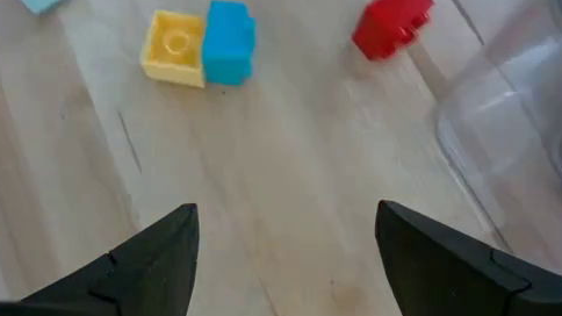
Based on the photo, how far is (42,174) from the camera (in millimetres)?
196

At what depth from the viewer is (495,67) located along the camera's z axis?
22.7 cm

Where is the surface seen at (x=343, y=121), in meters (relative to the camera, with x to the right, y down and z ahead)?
(0.034, -0.020, 0.214)

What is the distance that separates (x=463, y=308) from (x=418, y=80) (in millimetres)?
174

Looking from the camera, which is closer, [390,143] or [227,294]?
[227,294]

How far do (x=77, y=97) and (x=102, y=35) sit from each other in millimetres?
41

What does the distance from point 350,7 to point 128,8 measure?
5.27 inches

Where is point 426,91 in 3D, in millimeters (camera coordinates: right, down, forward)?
(83, -38, 221)

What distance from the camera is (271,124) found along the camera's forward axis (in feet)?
0.693

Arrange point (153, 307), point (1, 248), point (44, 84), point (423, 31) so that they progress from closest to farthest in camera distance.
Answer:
point (153, 307) → point (1, 248) → point (44, 84) → point (423, 31)

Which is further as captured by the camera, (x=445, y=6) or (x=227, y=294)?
(x=445, y=6)

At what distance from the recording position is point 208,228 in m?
0.195

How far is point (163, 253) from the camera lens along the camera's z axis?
0.245ft

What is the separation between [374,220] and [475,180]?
60mm

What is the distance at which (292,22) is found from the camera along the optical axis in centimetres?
22.8

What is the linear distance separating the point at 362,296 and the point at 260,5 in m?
0.174

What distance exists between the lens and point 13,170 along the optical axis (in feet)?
0.642

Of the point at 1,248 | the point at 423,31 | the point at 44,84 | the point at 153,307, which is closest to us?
the point at 153,307

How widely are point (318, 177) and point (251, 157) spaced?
0.038 m

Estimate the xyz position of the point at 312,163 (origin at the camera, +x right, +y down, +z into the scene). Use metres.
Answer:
(0.017, 0.003, 0.207)

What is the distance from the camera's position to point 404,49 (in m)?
0.227

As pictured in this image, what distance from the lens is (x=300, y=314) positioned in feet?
0.616

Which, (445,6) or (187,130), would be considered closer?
(187,130)
